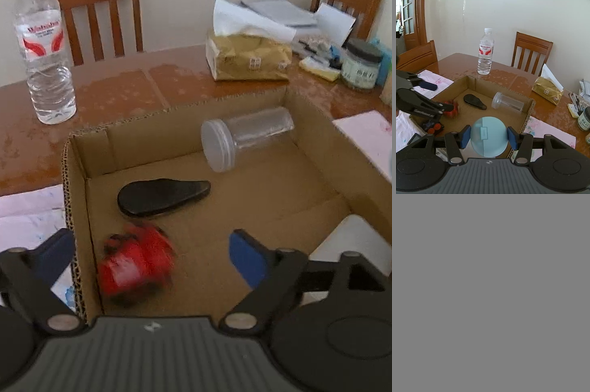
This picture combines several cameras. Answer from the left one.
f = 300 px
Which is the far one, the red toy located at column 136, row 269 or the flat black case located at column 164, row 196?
The flat black case.
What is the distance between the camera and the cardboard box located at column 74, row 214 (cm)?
Around 21.1cm.
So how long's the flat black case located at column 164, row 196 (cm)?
Around 8.6cm.
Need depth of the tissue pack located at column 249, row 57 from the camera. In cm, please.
Around 42.6cm.
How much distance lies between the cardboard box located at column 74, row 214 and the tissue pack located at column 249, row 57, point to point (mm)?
Around 357mm.
